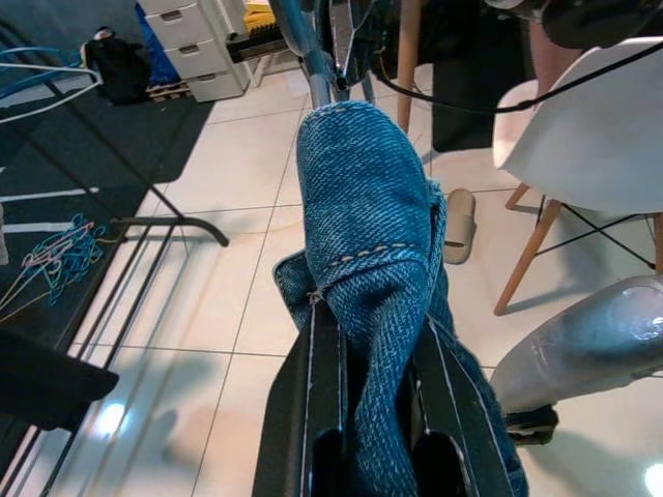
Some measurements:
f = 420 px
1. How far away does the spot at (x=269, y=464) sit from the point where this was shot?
6.4 centimeters
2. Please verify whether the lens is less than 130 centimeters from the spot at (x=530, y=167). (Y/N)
Y
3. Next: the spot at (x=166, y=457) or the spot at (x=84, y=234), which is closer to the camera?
the spot at (x=166, y=457)
